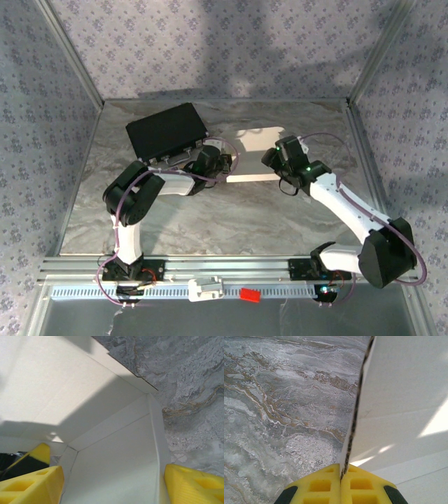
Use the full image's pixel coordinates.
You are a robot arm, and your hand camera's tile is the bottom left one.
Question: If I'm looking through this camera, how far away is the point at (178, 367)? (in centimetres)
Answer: The camera is 21.1 cm from the point at (178, 367).

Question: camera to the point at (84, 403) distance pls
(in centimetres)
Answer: About 16.4 cm.

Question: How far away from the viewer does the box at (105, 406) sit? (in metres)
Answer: It's 0.175 m away.

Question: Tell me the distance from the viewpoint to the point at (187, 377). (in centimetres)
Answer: 20.4 cm from the camera.

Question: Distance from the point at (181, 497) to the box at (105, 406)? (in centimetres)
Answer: My estimate is 12.7 cm.

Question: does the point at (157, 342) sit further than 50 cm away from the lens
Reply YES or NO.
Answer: NO

